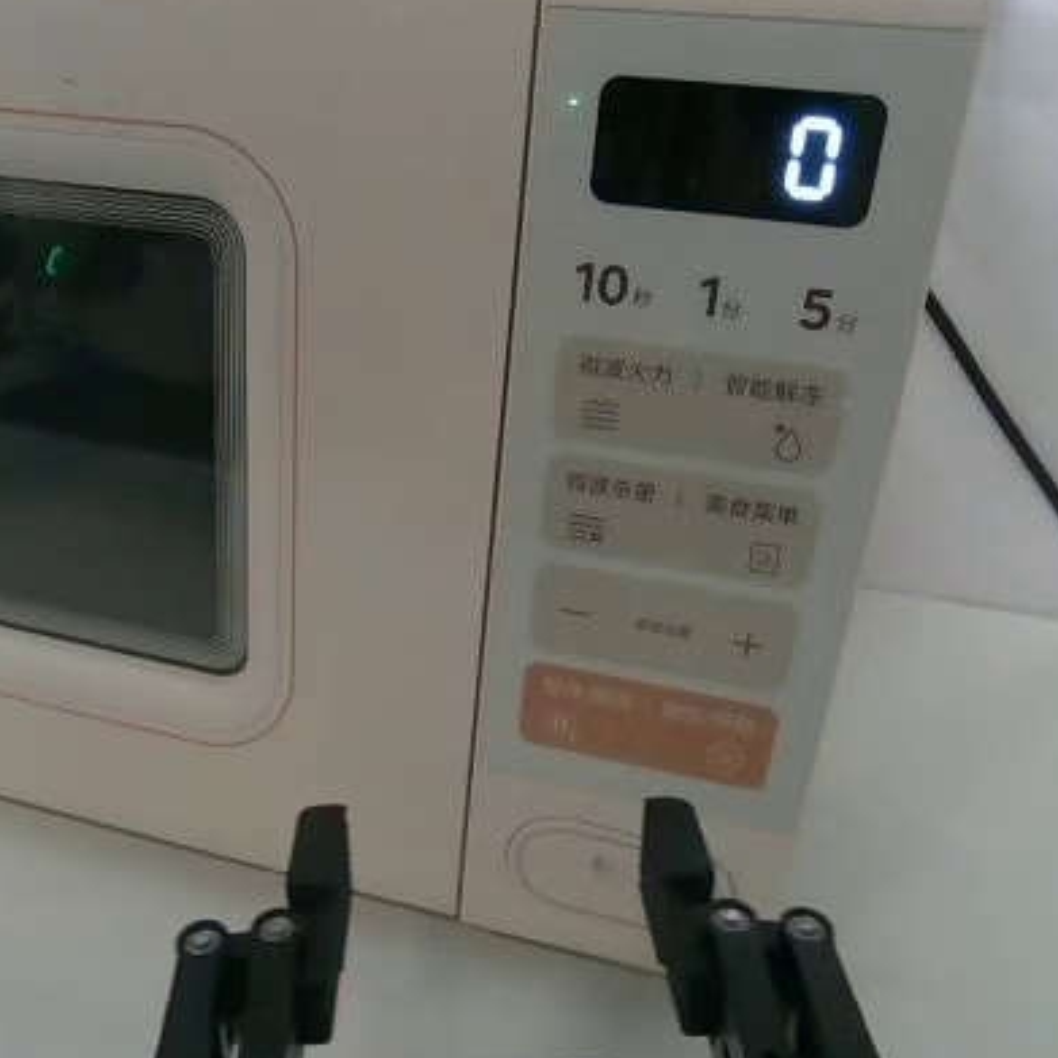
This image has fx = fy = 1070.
Query: Longest side of the orange key near (656, 734) — how long? In inches, please.
Result: about 2.3 inches
Query: What's the camera's distance to the orange key near (656, 734)? In inches, please.
Result: about 9.9 inches
Query: Distance of the button near (615, 856) from the lens? In inches, please.
Result: about 10.5 inches
Query: how far between the button near (615, 856) and the orange key near (656, 734)
In inches, please.
Result: about 1.5 inches
